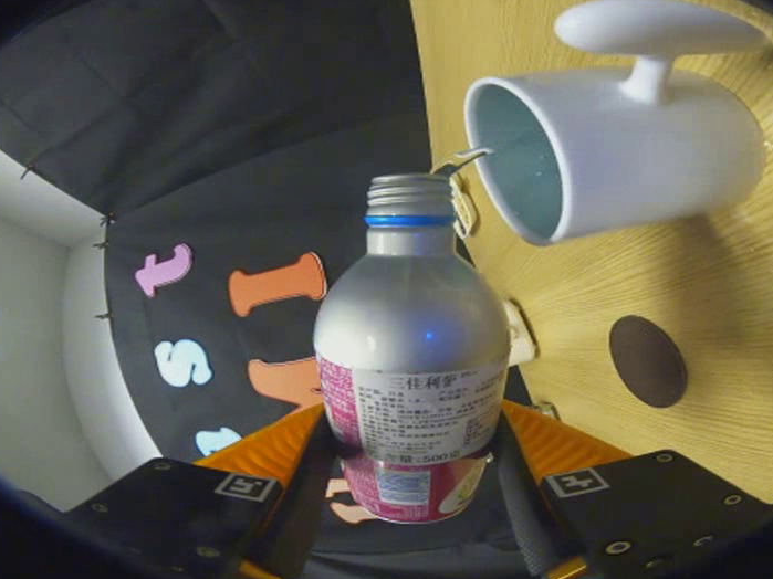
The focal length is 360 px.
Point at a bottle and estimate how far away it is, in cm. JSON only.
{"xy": [414, 326], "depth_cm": 9.3}
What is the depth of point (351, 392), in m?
0.10
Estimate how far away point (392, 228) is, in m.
0.10
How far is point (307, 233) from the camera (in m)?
1.01
